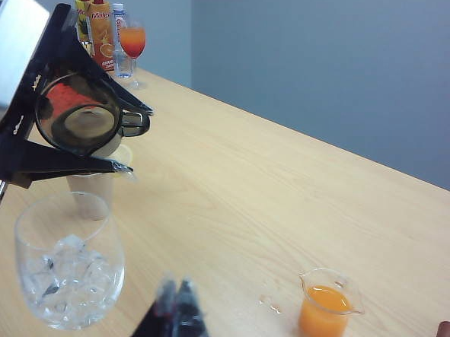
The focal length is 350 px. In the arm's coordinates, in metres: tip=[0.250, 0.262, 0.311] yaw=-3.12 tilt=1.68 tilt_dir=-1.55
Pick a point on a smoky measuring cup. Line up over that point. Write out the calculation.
Smoky measuring cup: at (79, 120)
Going straight down, the gripper lands: below the image
Gap right in the image ≈ -0.091 m
Gap up in the image ≈ 0.174 m
Image right, in the arm's axes = (cos(yaw), sin(yaw)) = (cos(-3.12), sin(-3.12)) = (-1.000, -0.022)
Image up, in the arm's axes = (-sin(yaw), cos(yaw)) = (0.022, -1.000)
Move = gap right * image right + gap up * image up = -0.091 * (-1.000, -0.022) + 0.174 * (0.022, -1.000) = (0.095, -0.172) m
New position = tip + move = (0.250, 0.262) + (0.095, -0.172) = (0.345, 0.090) m
Distance to move = sqrt(0.095^2 + (-0.172)^2) = 0.196 m
Lined up before the move (within 0.02 m)? 0.196 >= 0.02, so no
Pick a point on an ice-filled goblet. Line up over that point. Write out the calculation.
Ice-filled goblet: at (68, 265)
Going straight down, the gripper lands: below the image
Gap right in the image ≈ -0.091 m
Gap up in the image ≈ 0.122 m
Image right, in the arm's axes = (cos(yaw), sin(yaw)) = (cos(-3.12), sin(-3.12)) = (-1.000, -0.022)
Image up, in the arm's axes = (-sin(yaw), cos(yaw)) = (0.022, -1.000)
Move = gap right * image right + gap up * image up = -0.091 * (-1.000, -0.022) + 0.122 * (0.022, -1.000) = (0.094, -0.120) m
New position = tip + move = (0.250, 0.262) + (0.094, -0.120) = (0.344, 0.142) m
Distance to move = sqrt(0.094^2 + (-0.120)^2) = 0.152 m
Lined up before the move (within 0.02 m)? 0.152 >= 0.02, so no
